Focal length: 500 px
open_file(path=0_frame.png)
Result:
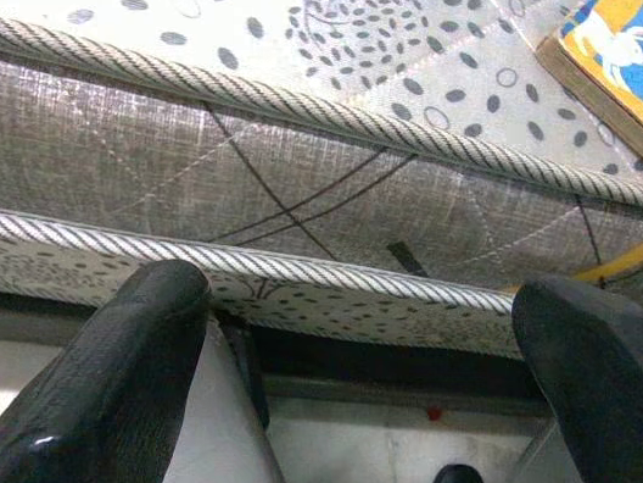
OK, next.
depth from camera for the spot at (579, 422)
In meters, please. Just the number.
0.078

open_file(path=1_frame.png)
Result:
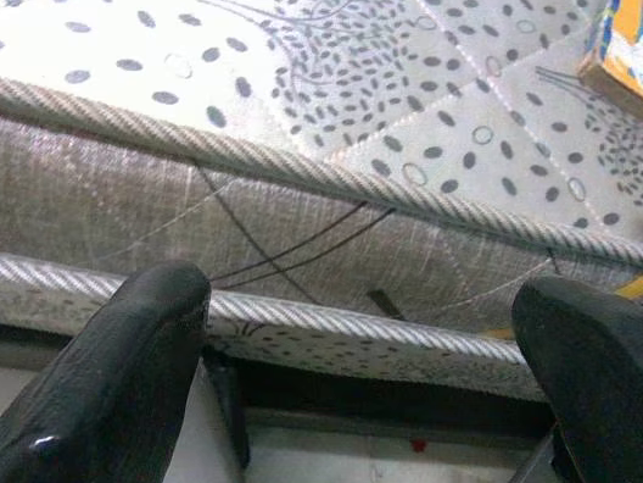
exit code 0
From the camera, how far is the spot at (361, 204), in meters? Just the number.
0.191

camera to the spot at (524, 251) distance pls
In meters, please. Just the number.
0.210

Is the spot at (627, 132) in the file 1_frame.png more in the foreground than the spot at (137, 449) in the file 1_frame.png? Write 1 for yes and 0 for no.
0

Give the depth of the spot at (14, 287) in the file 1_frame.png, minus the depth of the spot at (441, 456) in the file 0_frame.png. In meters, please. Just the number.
-0.404

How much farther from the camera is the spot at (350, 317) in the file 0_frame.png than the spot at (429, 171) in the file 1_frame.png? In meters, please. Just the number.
0.094

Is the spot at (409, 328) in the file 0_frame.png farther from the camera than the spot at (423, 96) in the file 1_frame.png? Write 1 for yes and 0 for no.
1

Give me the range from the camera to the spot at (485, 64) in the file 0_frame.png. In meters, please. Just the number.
0.210

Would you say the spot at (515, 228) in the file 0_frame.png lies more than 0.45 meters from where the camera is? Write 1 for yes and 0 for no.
0

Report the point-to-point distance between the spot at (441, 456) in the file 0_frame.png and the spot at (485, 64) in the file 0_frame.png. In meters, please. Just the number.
0.540

